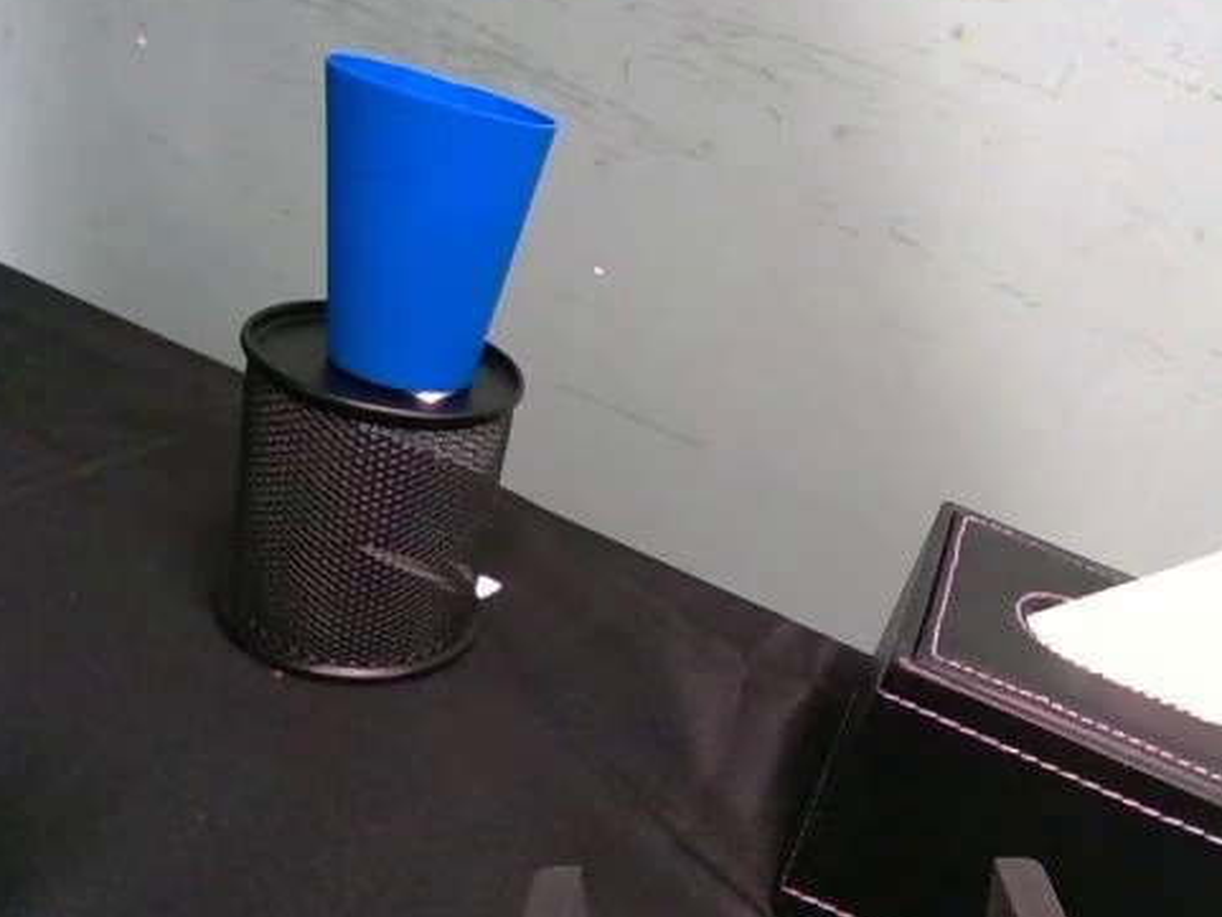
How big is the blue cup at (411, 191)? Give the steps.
True size ≈ 9.4 cm
Opposite edges: (357, 375), (445, 81)
Size in pixels = √((445 - 357)² + (375 - 81)²) = 307 px
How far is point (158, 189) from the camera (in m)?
0.810
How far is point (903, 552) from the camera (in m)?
0.706
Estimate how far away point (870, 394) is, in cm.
67.0
